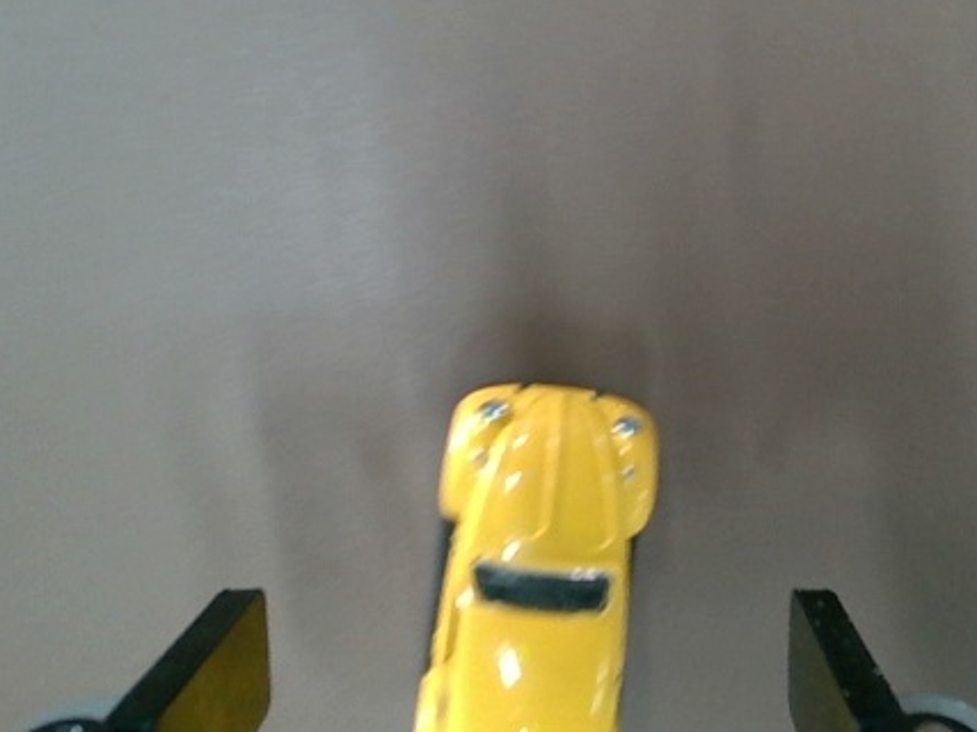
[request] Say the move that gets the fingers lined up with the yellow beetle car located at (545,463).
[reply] Right by 0.2 cm; up by 2.2 cm
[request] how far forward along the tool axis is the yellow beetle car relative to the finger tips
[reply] ~1.9 cm
